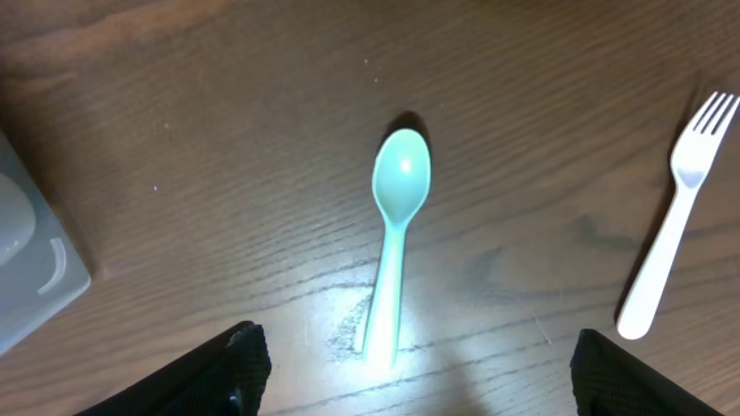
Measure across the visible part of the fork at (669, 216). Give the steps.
Physical size ≈ 15.6 cm
Opposite edges: (622, 335), (718, 94)
Size in pixels = √((718 − 622)² + (335 − 94)²) = 259 px
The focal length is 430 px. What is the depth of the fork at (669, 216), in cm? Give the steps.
Depth = focal length × physical size / size in pixels = 430 × 15.6 / 259 = 25.9 cm
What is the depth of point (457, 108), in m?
0.240
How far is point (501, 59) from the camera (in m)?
0.234
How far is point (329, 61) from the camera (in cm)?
23.2
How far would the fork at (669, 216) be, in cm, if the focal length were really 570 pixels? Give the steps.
Depth = focal length × physical size / size in pixels = 570 × 15.6 / 259 = 34.3 cm
